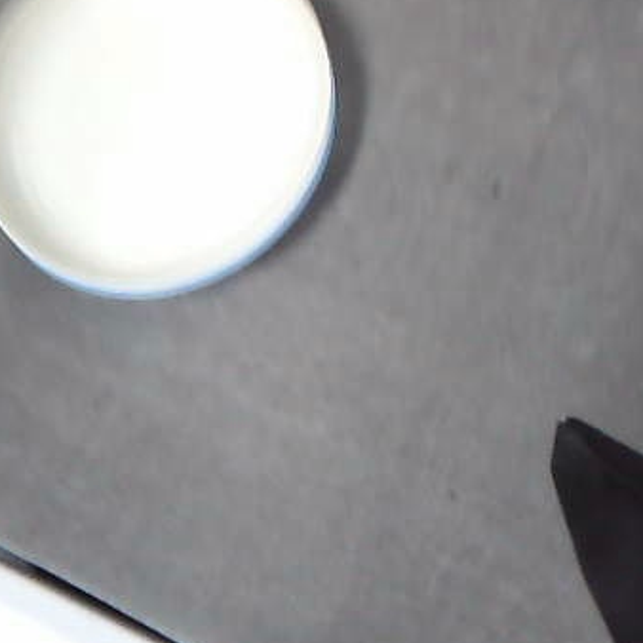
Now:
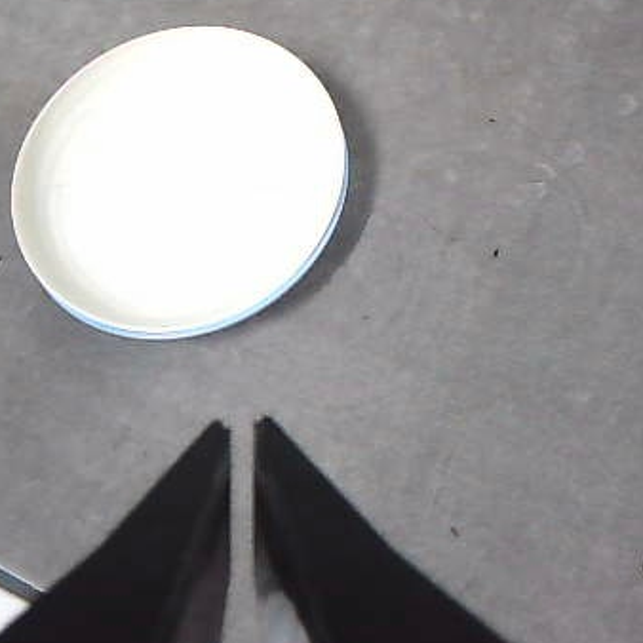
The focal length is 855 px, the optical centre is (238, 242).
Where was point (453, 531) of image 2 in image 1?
[451, 494]
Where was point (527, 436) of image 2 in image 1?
[527, 391]
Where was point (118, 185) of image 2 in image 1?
[84, 118]
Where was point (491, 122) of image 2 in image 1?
[493, 37]
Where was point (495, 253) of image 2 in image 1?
[495, 190]
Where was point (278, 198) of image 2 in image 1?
[259, 132]
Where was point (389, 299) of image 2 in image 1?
[380, 244]
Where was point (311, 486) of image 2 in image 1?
on the gripper
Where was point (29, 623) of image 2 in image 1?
on the gripper
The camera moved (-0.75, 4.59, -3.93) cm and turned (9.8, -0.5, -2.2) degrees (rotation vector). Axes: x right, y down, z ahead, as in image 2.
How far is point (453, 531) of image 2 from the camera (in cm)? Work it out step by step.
Same point in image 1: (451, 494)
Lens distortion: small
Corrected for the turn = (451, 494) rotated by (-9.8, 0.5, 2.2) degrees = (461, 673)
Shift in y = 673 - 531 = 142 px
Pixels from centre = 673 - 242 = 431 px
Depth = (focal length * move down - pixels from centre * move ahead) / shift = (855 * 4.59 - 431 * (-3.93)) / 142 = (3924.45 - (-1693.83)) / 142 = 5618.28 / 142 = 39.6 cm
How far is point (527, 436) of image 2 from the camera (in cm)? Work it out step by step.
Same point in image 1: (527, 391)
Lens distortion: small
Corrected for the turn = (527, 391) rotated by (-9.8, 0.5, 2.2) degrees = (540, 561)
Shift in y = 561 - 436 = 125 px
Pixels from centre = 561 - 242 = 319 px
Depth = (focal length * move down - pixels from centre * move ahead) / shift = (855 * 4.59 - 319 * (-3.93)) / 125 = (3924.45 - (-1253.67)) / 125 = 5178.12 / 125 = 41.4 cm
